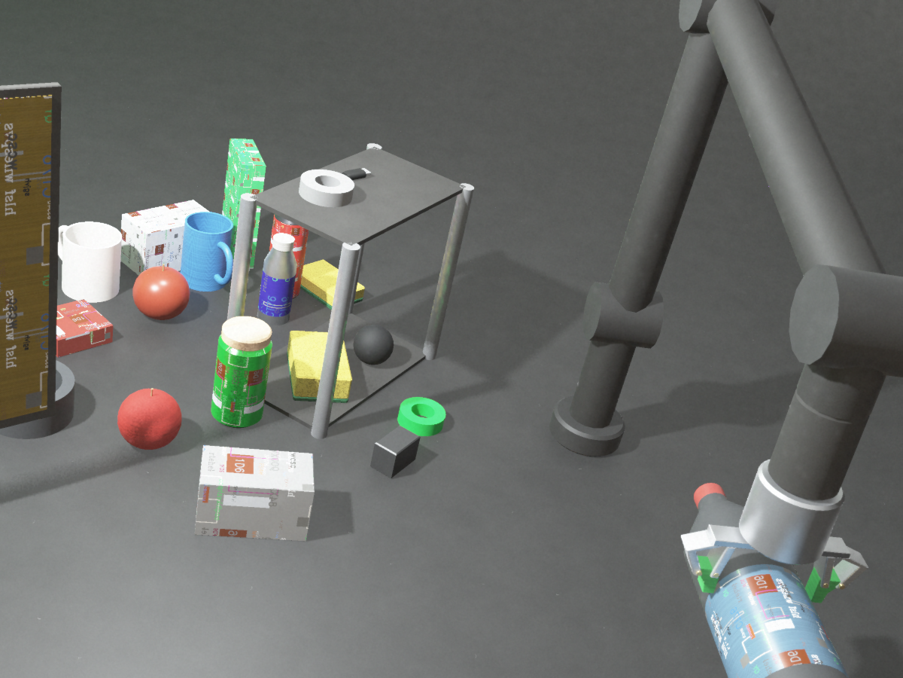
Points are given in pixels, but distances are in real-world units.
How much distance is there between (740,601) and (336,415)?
67.7 cm

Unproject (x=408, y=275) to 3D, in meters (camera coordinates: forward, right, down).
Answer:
(1.852, -0.070, -0.104)

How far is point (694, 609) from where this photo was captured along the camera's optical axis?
51.44 inches

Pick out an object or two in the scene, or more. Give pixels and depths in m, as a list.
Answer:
- block (395, 451): 1.382 m
- box (80, 328): 1.490 m

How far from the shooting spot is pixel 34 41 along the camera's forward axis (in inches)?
94.31

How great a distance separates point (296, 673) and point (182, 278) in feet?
2.17

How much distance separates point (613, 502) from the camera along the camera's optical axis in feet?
4.75

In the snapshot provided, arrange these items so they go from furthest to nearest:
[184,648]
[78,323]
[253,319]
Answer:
1. [78,323]
2. [253,319]
3. [184,648]

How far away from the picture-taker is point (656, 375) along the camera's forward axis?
1738 mm

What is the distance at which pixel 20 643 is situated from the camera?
107.9cm

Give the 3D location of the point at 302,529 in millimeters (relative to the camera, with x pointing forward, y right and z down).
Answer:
(1263, -167, 212)

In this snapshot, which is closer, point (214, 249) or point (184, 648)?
point (184, 648)

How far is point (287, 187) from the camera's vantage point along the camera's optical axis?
4.603 feet

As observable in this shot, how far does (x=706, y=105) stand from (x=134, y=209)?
39.28 inches

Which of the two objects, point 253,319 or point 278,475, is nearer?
point 278,475

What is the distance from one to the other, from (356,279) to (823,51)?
8.522 ft

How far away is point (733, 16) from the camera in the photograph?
1.16m

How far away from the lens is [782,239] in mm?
2292
